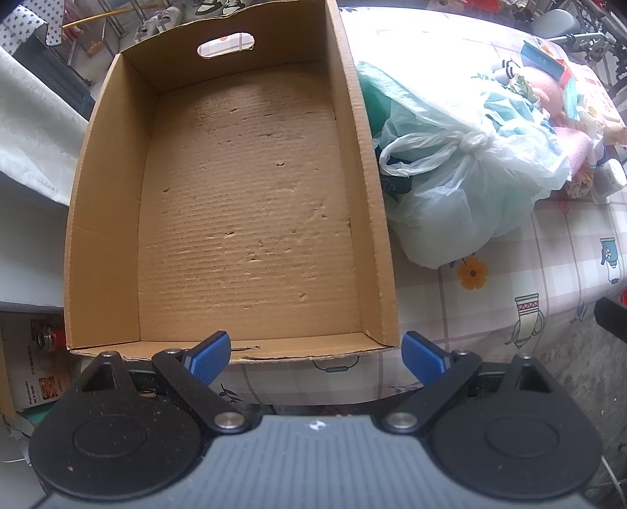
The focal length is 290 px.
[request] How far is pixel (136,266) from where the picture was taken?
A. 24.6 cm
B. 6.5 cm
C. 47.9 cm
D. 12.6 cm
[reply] A
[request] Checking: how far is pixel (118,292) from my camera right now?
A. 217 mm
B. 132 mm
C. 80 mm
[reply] A
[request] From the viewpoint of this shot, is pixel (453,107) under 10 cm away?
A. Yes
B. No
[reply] B
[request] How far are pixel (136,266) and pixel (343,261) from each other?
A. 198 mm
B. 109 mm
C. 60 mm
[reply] A
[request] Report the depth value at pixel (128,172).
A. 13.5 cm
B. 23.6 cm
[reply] B
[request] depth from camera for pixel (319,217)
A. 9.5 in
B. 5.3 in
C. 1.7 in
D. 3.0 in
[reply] A
